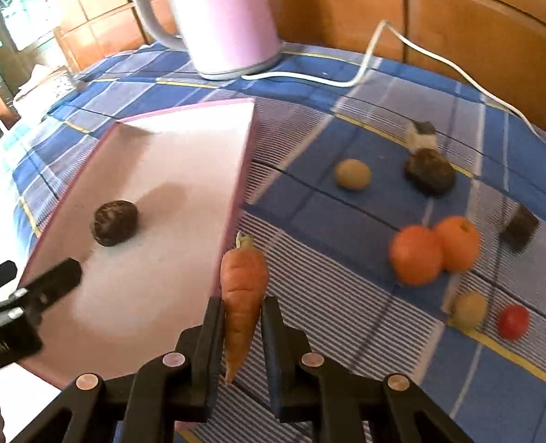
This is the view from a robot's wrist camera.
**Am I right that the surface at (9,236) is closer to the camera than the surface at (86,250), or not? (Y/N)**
N.

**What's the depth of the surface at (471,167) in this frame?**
About 9.4in.

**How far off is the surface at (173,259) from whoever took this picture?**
About 8.0in.

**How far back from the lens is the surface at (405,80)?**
About 13.5in.

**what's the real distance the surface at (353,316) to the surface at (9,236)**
About 17.1in.

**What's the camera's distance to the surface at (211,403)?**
About 2.5in.

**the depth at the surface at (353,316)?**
About 6.7in.

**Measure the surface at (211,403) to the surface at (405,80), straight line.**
About 16.9in.

